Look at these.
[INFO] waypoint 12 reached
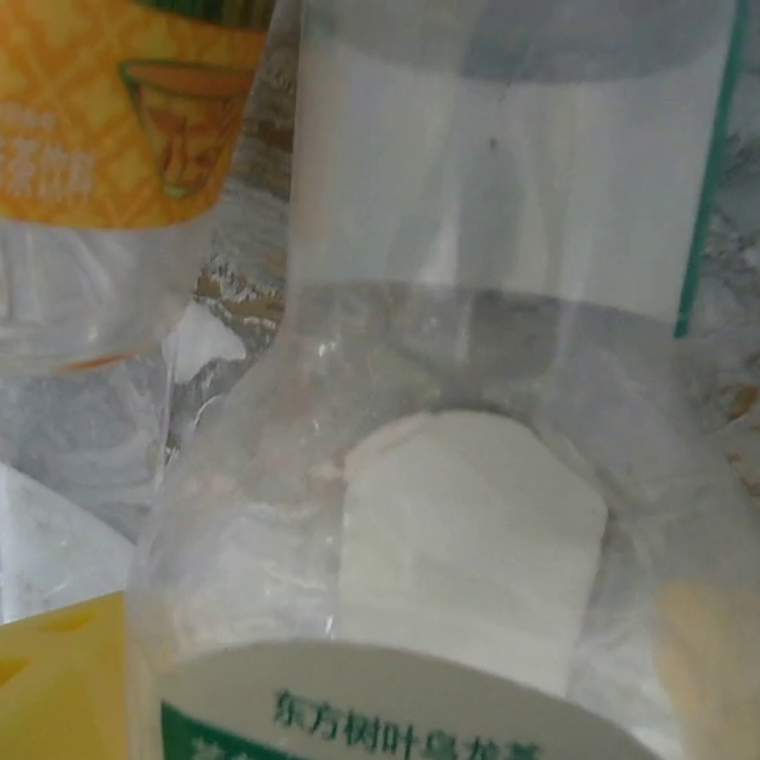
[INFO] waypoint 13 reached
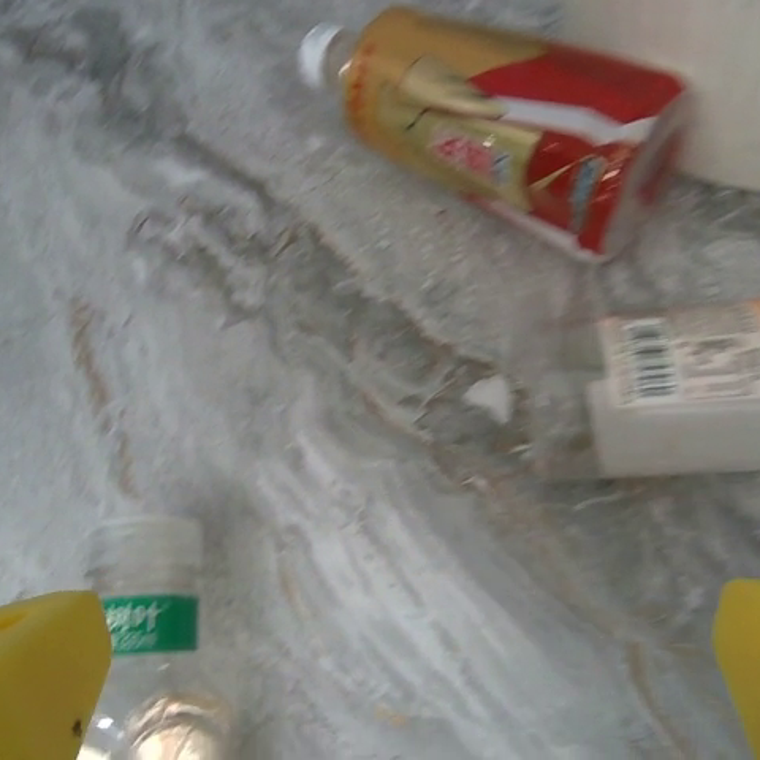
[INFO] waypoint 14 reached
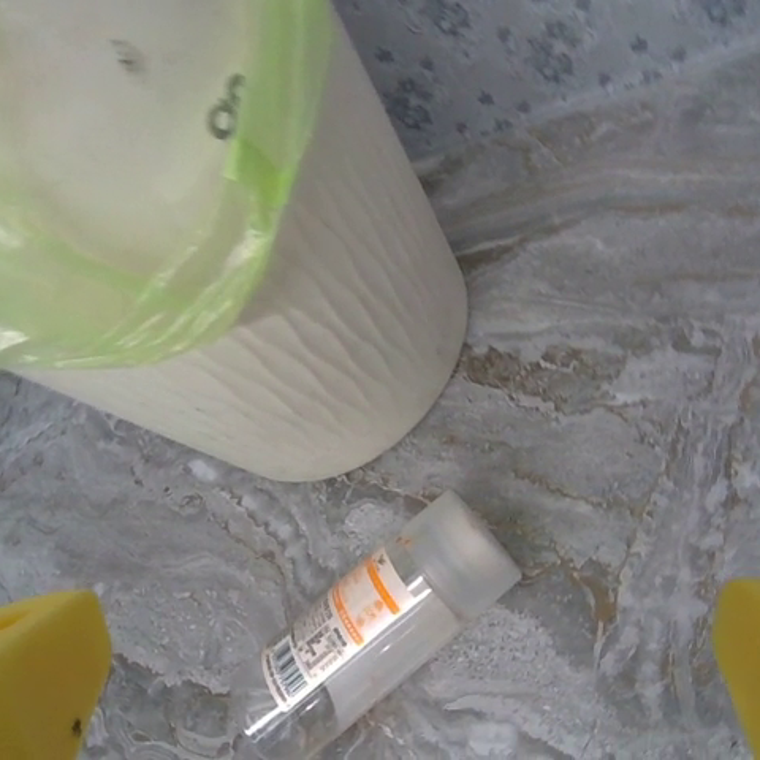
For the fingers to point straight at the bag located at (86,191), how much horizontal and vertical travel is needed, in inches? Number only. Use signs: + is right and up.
(-3.7, 1.8)

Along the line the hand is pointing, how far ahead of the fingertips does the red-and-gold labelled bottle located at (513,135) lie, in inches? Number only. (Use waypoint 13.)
7.1

